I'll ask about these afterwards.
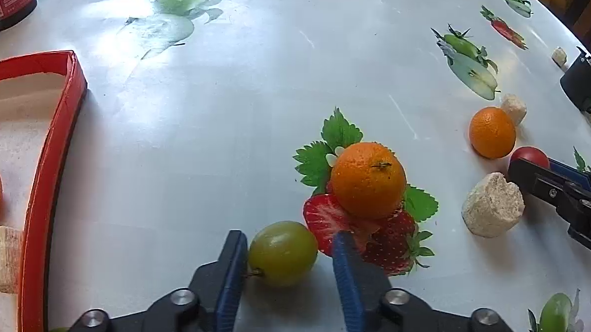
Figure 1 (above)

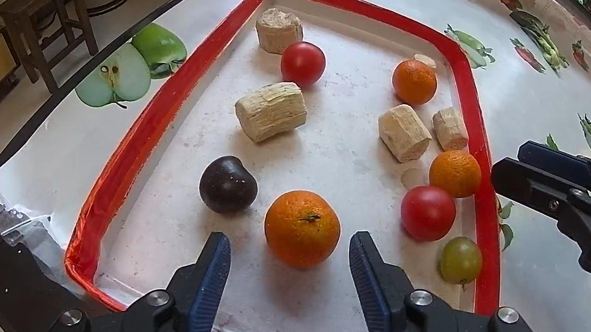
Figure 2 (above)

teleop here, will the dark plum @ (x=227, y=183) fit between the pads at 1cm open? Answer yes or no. no
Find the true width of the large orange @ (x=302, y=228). around 3.5cm
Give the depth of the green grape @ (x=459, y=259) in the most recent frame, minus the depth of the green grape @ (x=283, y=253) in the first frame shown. 3.5cm
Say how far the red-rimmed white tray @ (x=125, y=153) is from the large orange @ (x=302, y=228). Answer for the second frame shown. around 9.1cm
